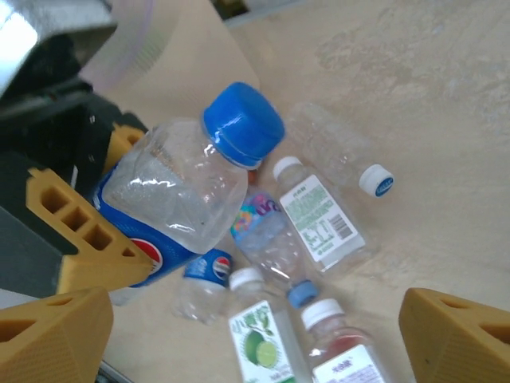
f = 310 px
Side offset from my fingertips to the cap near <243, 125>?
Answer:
That's 5 millimeters to the left.
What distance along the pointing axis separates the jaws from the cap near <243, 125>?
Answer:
Looks like 45 millimeters.
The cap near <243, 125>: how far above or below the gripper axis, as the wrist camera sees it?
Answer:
42 millimeters up in the wrist view.
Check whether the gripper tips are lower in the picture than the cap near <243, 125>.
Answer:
Yes.
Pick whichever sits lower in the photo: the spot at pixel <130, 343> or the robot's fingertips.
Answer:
In the photo, the spot at pixel <130, 343> appears lower than the robot's fingertips.
